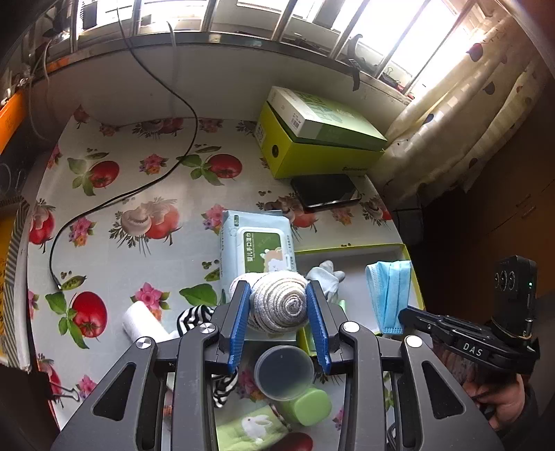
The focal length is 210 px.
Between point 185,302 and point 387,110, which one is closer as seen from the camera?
point 185,302

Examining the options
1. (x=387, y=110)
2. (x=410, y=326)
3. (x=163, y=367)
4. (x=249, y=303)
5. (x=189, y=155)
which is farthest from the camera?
(x=387, y=110)

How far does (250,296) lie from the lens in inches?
4.73

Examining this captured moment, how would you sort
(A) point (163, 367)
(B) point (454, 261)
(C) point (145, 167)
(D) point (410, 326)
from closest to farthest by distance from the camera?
(A) point (163, 367) < (D) point (410, 326) < (C) point (145, 167) < (B) point (454, 261)

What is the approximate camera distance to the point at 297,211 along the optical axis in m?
0.395

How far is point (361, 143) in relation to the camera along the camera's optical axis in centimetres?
39.2

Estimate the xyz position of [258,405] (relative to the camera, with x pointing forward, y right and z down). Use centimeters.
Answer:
(22.2, -2.4, 23.7)

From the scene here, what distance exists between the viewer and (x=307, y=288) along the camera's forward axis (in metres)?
0.118

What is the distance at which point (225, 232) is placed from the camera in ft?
0.899

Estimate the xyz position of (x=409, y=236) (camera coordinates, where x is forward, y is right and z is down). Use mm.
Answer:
(755, 548, 15)

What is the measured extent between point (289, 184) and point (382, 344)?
378 mm

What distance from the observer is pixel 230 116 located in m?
0.444

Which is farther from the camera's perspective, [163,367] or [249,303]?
[249,303]

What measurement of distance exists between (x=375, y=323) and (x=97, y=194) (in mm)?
549

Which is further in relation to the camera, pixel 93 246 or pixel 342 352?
pixel 93 246

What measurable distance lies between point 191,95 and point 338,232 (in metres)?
0.422

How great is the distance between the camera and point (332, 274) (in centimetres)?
30.3

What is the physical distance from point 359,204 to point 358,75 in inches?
12.58

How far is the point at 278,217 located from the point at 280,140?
16.0 centimetres

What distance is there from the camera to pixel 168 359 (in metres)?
0.063

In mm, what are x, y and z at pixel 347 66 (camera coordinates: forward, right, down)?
(367, 168, -392)

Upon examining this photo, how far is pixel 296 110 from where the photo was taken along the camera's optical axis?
311mm

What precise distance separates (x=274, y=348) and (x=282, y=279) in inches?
5.48
